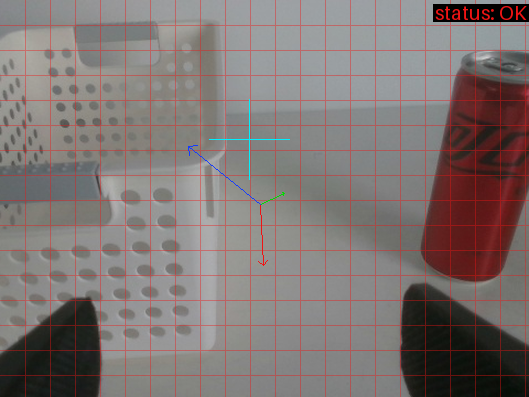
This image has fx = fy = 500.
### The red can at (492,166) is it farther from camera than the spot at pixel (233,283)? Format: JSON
{"value": false}

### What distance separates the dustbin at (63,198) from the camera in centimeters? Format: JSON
{"value_cm": 22.3}

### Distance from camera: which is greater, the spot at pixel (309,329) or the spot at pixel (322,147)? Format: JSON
{"value": "spot at pixel (322,147)"}

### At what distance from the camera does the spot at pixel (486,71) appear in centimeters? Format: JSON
{"value_cm": 28.0}

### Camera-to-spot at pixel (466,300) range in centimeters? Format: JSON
{"value_cm": 34.4}

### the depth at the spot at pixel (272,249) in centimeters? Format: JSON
{"value_cm": 38.8}

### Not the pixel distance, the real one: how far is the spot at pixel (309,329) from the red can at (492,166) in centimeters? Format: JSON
{"value_cm": 14.6}

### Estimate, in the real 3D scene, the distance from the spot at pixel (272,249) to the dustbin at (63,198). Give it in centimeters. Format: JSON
{"value_cm": 19.6}

